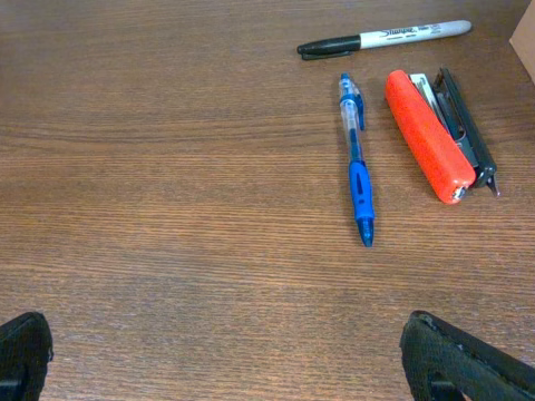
**How far away along the pointing direction is the marker at [330, 48] from the gripper fingertips? Tell me briefly.**
25.2cm or so.

**So is the blue pen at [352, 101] left of the fingers, or right of them? Answer in a sentence.**
I'd say right.

**How far back from the lens is the blue pen? Tell me briefly.**
Approximately 25.9cm.

**I'm aiming for the marker at [330, 48]: left or right from here? Answer in a sentence.**
I'd say right.

**Quick one: in the hand's frame, is the blue pen up or down from the tool line, and how far? Tell me briefly.**
Target offset 2.2cm up.

